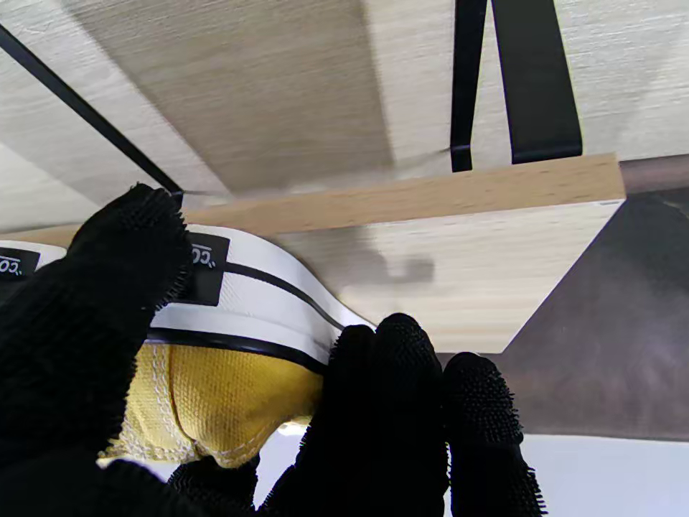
How far does the spot at pixel (189, 55) lie from the point of view of this shot? Tell me briefly.

Estimated at 233 mm.

How far does the spot at pixel (275, 31) lie from the point of view of this shot? Tell me briefly.

Estimated at 220 mm.

How far does the spot at pixel (364, 40) lie from the point of view of this shot? Tell me briefly.

Estimated at 226 mm.

How far does the spot at pixel (366, 141) lie from the point of view of this shot? Tell me briefly.

Estimated at 304 mm.

How far does the spot at pixel (619, 444) lie from the point of view of this shot? Tell me briefly.

Estimated at 257 mm.

How far does the spot at pixel (58, 75) lie from the point of view of this shot? Tell me briefly.

Estimated at 245 mm.

the depth at the spot at pixel (17, 121)? Answer in a sentence.

The spot at pixel (17, 121) sits about 288 mm away.

Please estimate how far the spot at pixel (58, 75) lies from the spot at pixel (366, 141). Tell me briefly.

Approximately 219 mm.

